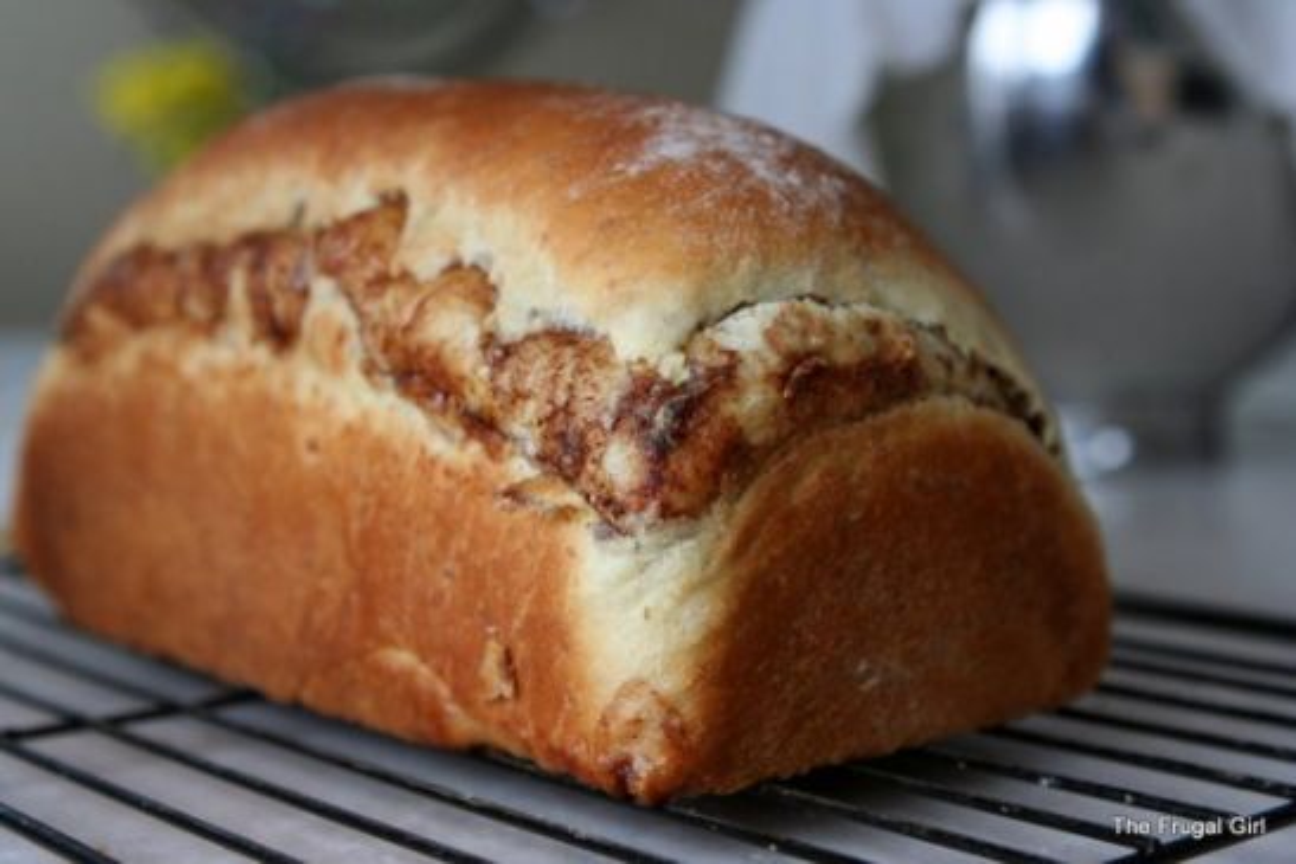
width of the yellow flower in scene: 0.055 meters
estimated depth of the yellow flower: 1.054 meters
